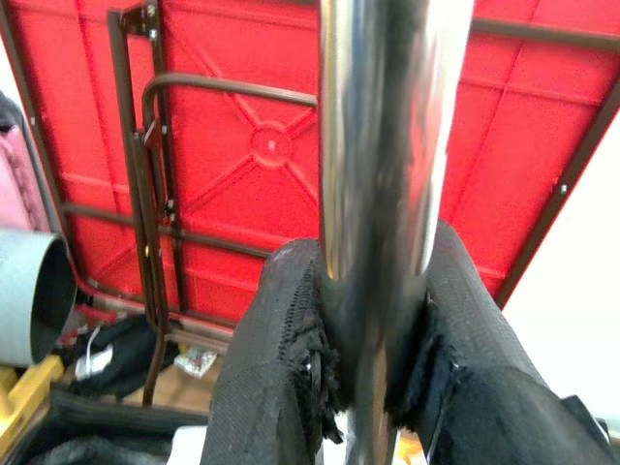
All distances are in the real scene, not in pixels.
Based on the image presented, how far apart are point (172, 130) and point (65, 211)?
0.341 meters

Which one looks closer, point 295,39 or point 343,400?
point 343,400

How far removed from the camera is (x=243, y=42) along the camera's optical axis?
0.531 m

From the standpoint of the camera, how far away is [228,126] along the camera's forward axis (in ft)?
1.980

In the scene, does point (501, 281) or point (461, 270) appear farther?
point (501, 281)

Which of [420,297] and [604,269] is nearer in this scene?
[420,297]

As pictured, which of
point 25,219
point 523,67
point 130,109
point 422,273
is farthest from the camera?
point 25,219

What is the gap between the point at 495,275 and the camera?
0.641 meters

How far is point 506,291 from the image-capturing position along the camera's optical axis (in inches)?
25.49

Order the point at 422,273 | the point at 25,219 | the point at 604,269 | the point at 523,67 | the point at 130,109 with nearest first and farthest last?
the point at 422,273
the point at 523,67
the point at 130,109
the point at 604,269
the point at 25,219

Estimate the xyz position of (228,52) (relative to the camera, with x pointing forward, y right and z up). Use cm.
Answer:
(54.4, -11.2, 24.0)

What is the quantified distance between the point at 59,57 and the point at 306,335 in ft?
2.401

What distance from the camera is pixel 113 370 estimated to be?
90.2 cm

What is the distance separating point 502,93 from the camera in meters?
0.494

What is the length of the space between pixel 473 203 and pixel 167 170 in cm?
48.7

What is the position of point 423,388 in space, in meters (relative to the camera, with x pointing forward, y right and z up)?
(0.064, 0.019, -0.026)

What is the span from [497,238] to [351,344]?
0.612 metres

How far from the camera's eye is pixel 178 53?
1.838 feet

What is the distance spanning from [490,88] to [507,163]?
4.21 inches

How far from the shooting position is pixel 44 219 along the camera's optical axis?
0.876 metres

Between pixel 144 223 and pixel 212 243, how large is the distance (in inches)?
4.93

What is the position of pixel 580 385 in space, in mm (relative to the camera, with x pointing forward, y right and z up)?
(806, 557, -325)

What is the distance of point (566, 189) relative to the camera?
0.536m
